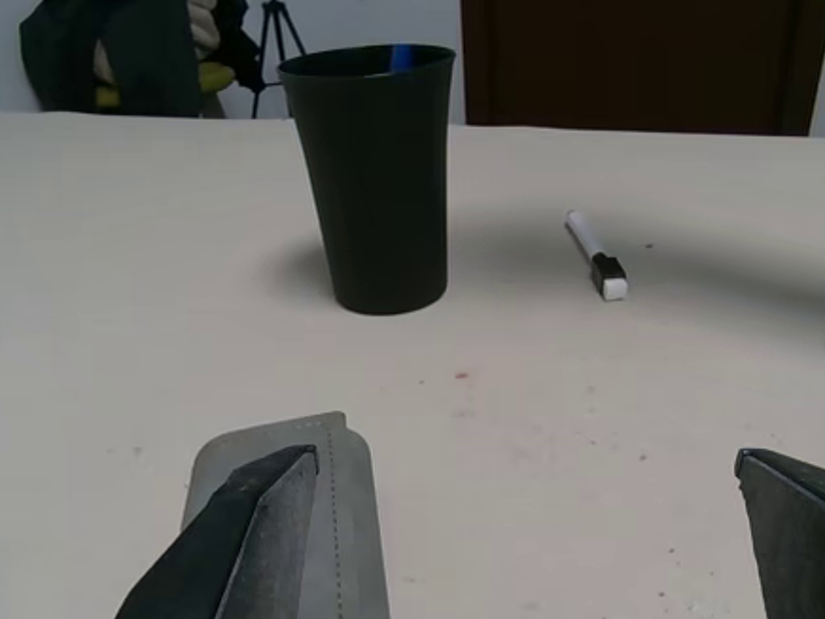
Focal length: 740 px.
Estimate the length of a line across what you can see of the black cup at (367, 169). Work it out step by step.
Actual size ~ 13.3 cm
Edges: (367, 48), (367, 313)
Size in the image = 313 - 48 = 265 px
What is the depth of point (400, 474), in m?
0.27
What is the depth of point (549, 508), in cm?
24.6
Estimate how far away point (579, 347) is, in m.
0.33
